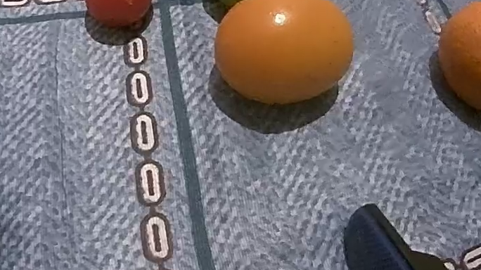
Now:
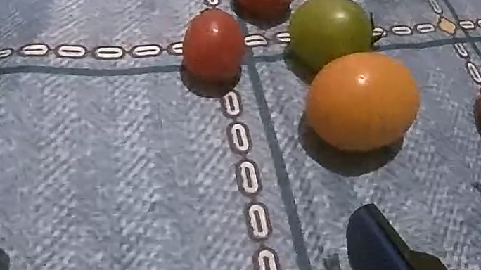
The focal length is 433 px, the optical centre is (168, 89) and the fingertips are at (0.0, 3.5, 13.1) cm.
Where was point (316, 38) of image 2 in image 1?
out of view
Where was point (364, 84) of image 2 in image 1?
[282, 23]
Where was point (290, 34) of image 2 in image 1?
out of view
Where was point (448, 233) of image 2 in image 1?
[389, 205]
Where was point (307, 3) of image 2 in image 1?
out of view
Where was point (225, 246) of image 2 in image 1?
[110, 210]
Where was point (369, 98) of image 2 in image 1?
[288, 40]
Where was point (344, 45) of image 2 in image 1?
out of view
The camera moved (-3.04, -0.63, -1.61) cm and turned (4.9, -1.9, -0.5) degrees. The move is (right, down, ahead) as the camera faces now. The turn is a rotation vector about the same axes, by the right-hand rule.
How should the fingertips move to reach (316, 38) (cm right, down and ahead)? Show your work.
Match in image 1: out of view, so can't triangulate
Estimated depth ≈ 15.8 cm
Right of the camera ≈ 5.7 cm
Down from the camera ≈ -2.0 cm
From the fingertips = (right, down, depth) − fingertips = (5.7, -2.0, 15.8) − (0.0, 3.5, 13.1) = (5.7, -5.5, 2.7) cm
Between the fingers? no
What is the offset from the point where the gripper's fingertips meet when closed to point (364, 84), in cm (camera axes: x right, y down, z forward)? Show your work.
Match in image 1: (282, 23)
Lens distortion: too large to triangulate
Estimated depth ≈ 13.1 cm
Right of the camera ≈ 6.4 cm
Down from the camera ≈ -0.2 cm
From the fingertips = (right, down, depth) − fingertips = (6.4, -0.2, 13.1) − (0.0, 3.5, 13.1) = (6.4, -3.7, 0.0) cm
Between the fingers? no
